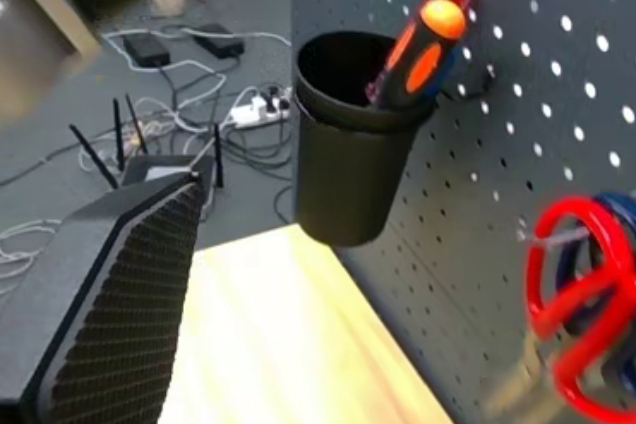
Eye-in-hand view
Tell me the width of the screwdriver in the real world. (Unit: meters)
I'd estimate 0.027 m.
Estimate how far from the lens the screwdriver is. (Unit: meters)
That's 0.345 m.
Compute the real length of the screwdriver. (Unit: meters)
0.062 m.
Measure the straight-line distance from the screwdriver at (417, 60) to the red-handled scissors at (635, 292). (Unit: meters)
The distance is about 0.160 m.
